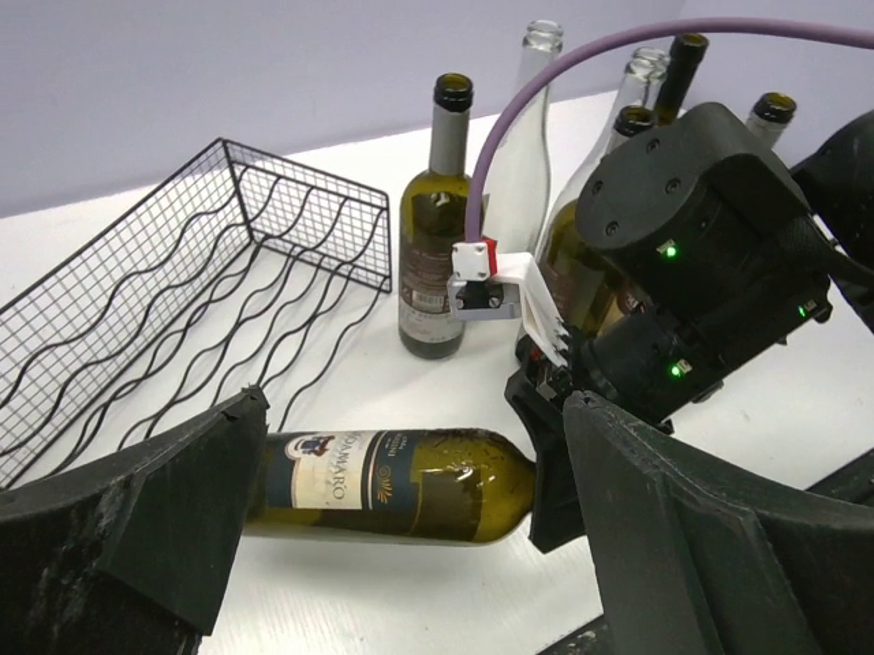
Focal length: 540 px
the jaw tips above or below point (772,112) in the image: below
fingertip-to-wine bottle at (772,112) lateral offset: 0.253 m to the right
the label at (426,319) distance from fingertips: 0.382 m
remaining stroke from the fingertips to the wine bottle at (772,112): 0.296 m
